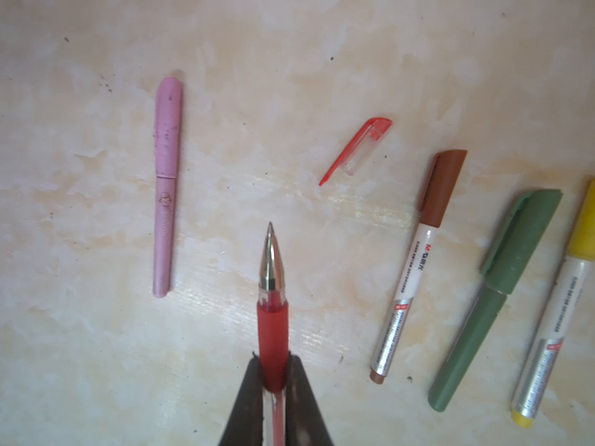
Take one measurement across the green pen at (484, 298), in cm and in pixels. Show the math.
True span ≈ 13.7 cm
Edge pixels: (429, 404), (543, 189)
Span in pixels = √((543 − 429)² + (404 − 189)²) = 243 px
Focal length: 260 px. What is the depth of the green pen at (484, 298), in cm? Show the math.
Distance from the camera = focal length × true span / span in pixels = 260 × 13.7 / 243 = 14.7 cm
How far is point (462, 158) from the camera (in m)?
0.143
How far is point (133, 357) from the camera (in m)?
0.206
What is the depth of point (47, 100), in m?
0.189
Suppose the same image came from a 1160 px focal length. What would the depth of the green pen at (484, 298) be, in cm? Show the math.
Distance from the camera = focal length × true span / span in pixels = 1160 × 13.7 / 243 = 65.4 cm
